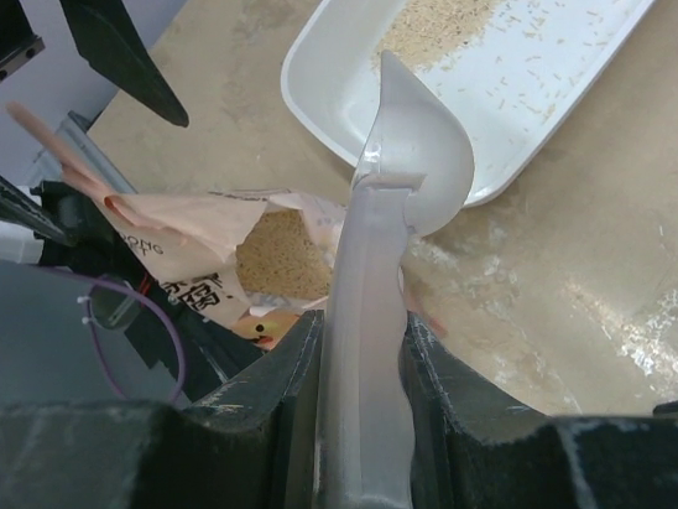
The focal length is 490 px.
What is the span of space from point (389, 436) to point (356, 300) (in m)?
0.037

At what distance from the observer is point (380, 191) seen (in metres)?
0.166

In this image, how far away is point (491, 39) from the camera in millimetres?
499

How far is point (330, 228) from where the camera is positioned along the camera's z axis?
33.3cm

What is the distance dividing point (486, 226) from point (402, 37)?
0.791ft

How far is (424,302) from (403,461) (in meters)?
0.366

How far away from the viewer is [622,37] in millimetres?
366

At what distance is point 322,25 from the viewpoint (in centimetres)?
50.8

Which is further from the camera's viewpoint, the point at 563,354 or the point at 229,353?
the point at 229,353

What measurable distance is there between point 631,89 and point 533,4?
138mm

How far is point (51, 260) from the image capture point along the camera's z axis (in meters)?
0.510

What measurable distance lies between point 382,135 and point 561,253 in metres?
0.316

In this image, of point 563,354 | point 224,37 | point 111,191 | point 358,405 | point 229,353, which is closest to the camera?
point 358,405

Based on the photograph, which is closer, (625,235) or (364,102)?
(625,235)

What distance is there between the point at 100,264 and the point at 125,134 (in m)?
0.251

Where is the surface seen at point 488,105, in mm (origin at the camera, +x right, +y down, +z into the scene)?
(151, -150, 484)

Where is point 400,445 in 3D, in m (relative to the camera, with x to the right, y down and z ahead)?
(0.014, 0.044, 0.111)

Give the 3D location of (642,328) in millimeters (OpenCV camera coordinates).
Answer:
(252, 62, 386)

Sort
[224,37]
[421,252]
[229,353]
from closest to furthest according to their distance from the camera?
1. [421,252]
2. [229,353]
3. [224,37]

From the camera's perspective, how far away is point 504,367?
425 mm

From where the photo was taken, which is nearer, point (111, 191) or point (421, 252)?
point (111, 191)

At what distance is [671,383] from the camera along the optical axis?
36.9 centimetres

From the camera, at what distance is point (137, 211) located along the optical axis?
0.914 feet
